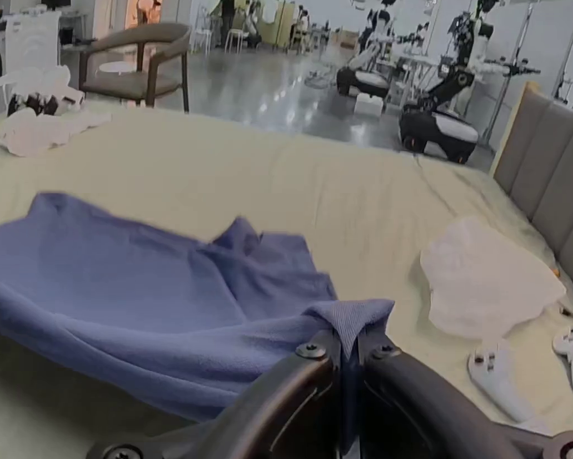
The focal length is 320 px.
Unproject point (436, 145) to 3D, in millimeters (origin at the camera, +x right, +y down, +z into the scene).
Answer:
(1229, -690, 2336)

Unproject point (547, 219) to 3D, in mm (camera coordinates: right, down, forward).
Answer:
(676, -9, 633)

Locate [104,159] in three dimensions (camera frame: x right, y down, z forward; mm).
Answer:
(-481, -162, 738)

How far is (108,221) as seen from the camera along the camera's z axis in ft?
1.801

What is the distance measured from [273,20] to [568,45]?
6.390m

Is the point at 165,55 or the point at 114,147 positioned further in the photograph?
the point at 165,55

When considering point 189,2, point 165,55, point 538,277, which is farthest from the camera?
point 189,2

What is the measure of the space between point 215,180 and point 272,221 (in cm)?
19.5

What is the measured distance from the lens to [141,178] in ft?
2.258

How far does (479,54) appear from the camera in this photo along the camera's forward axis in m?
1.848

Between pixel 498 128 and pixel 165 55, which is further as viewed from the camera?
pixel 498 128

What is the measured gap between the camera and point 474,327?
0.415 metres

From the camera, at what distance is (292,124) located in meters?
2.723

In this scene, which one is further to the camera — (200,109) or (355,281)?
(200,109)

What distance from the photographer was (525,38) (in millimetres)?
2115

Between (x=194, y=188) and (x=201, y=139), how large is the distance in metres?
0.288

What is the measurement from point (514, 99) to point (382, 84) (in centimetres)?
167.7

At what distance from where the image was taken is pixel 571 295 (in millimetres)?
476

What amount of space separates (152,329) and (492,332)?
0.495 meters

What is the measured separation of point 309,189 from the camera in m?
0.740

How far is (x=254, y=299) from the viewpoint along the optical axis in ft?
1.479

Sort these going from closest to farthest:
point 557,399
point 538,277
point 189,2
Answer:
point 557,399 < point 538,277 < point 189,2

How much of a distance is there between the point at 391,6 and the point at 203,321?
4420 millimetres
